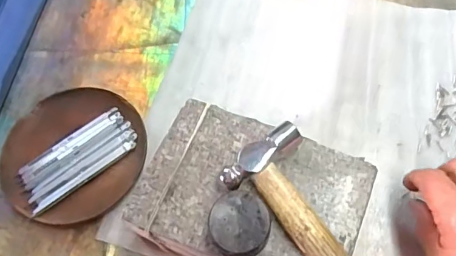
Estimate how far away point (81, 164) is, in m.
0.37
